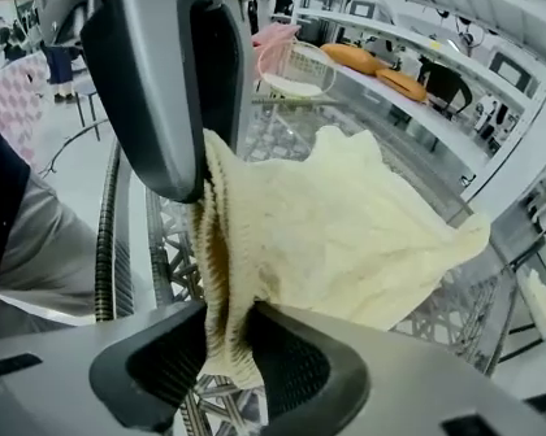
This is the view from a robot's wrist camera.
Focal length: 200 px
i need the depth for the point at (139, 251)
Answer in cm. ~16 centimeters
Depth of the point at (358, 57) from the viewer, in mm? ~1123 millimeters
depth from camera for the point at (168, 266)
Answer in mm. ~160 millimeters
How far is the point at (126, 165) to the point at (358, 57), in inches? ~63 inches
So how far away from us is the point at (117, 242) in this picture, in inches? ~6 inches
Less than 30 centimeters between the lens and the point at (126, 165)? yes
